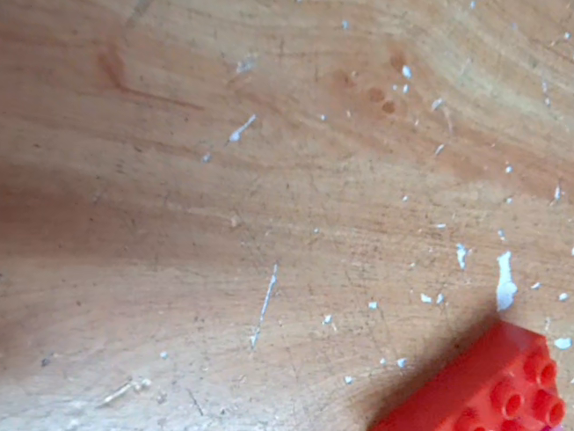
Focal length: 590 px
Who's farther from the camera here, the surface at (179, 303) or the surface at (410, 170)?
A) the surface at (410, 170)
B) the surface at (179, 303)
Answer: A
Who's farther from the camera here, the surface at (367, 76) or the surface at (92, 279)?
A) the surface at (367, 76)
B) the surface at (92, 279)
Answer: A
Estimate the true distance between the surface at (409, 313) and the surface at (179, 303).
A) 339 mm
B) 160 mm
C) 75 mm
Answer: C
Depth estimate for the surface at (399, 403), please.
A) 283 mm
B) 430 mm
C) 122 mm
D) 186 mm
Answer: D
